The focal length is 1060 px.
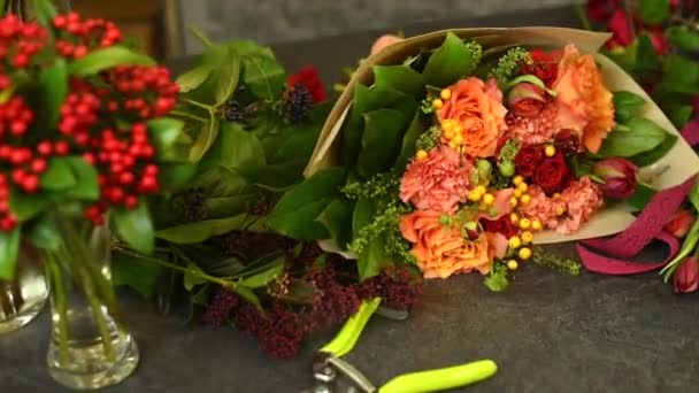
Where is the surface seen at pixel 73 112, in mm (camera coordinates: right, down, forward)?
(-161, -49, 616)

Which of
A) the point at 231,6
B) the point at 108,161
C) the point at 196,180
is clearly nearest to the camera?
the point at 108,161

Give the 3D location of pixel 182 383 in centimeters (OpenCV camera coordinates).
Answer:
(-12, 14, 79)

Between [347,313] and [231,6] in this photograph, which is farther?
[231,6]

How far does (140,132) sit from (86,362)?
0.74 feet

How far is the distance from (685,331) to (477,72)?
0.27 metres

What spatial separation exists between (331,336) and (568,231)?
24 centimetres

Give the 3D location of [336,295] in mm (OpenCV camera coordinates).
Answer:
(-10, 76, 807)

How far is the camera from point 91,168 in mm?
609

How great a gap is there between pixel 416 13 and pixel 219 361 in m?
0.98

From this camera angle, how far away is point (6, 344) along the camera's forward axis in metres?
0.83

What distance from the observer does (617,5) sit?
49.9 inches

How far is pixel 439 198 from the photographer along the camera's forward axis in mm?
851

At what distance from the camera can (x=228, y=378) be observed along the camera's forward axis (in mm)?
792

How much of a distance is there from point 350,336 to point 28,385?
0.24 m

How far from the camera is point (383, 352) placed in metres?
0.81

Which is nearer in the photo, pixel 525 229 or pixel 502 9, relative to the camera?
pixel 525 229

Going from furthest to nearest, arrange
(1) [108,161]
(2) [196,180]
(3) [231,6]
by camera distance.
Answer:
(3) [231,6], (2) [196,180], (1) [108,161]

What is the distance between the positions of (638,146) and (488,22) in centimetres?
46

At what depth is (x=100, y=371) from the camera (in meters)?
0.78

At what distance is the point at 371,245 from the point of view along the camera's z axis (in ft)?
2.76

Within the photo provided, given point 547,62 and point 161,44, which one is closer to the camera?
point 547,62

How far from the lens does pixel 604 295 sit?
88 cm
